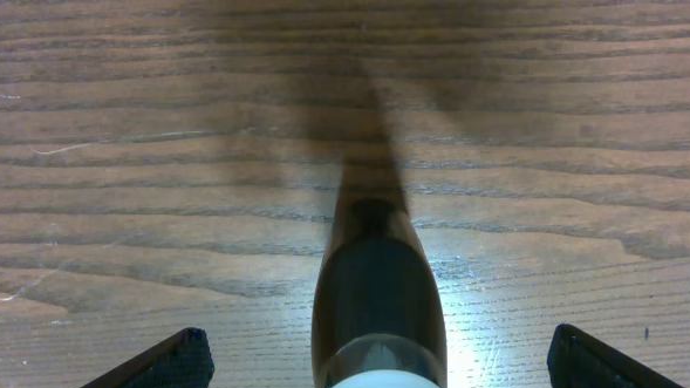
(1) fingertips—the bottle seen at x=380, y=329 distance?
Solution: 2.1 cm
